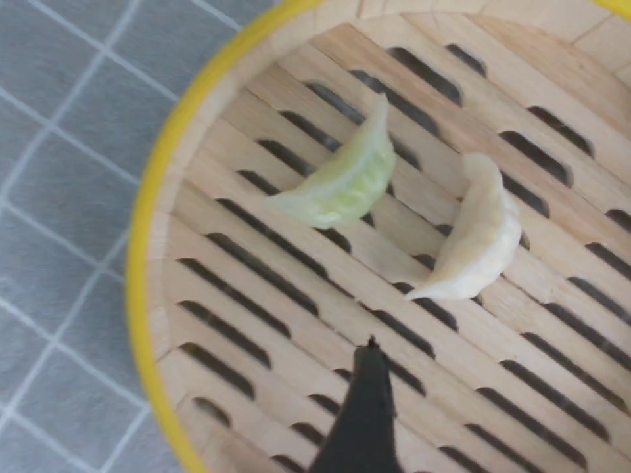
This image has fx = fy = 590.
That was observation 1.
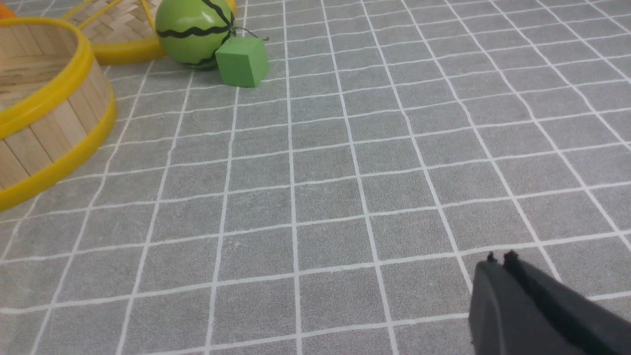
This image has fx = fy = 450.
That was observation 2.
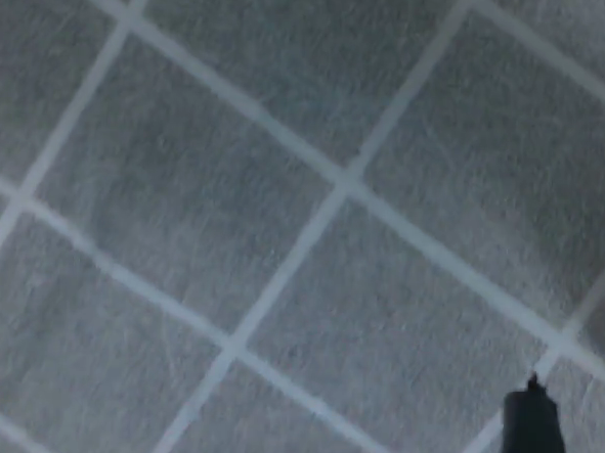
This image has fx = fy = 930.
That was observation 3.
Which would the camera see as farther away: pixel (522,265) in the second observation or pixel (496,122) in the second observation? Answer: Pixel (496,122) in the second observation.
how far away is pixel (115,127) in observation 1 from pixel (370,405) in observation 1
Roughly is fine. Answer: 7 inches.
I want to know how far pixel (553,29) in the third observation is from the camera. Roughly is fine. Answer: 6 inches.
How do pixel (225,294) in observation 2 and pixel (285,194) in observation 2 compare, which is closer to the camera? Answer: Pixel (225,294) in observation 2.
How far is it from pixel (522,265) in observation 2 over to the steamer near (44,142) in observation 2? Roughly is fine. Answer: 14 inches.
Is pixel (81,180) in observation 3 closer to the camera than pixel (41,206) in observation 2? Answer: Yep.
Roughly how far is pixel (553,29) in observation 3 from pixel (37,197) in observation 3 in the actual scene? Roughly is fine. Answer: 4 inches.
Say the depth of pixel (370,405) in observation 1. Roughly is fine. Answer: 4 inches.
